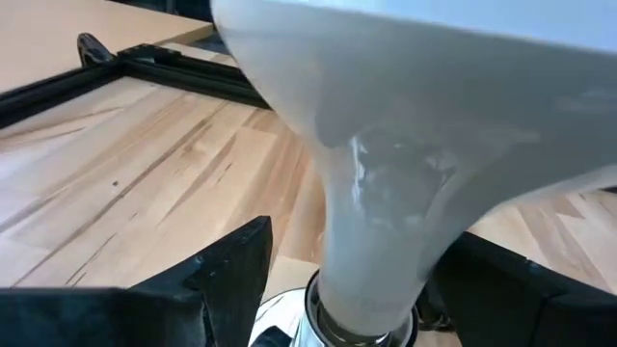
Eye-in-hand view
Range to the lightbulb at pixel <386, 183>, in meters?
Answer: 0.064 meters
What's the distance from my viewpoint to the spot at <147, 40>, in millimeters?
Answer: 561 millimeters
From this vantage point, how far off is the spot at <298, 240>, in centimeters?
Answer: 22.9 centimeters
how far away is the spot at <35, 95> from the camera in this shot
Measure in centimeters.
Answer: 30.1 centimeters
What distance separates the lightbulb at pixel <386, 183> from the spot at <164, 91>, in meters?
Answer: 0.400 meters
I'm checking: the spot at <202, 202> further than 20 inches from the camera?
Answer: no
